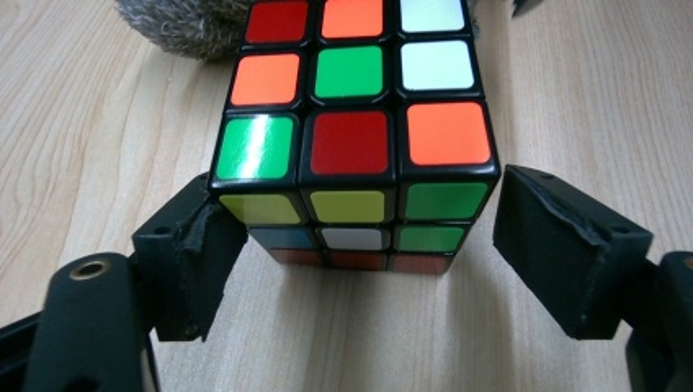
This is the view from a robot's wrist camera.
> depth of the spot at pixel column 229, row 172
6.5 centimeters.
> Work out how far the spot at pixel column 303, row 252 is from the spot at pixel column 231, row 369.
4.4 centimeters.
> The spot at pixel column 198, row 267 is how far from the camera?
6.6 centimeters.
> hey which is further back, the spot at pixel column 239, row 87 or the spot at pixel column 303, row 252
The spot at pixel column 303, row 252.
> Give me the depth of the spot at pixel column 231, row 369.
10.5 centimeters.
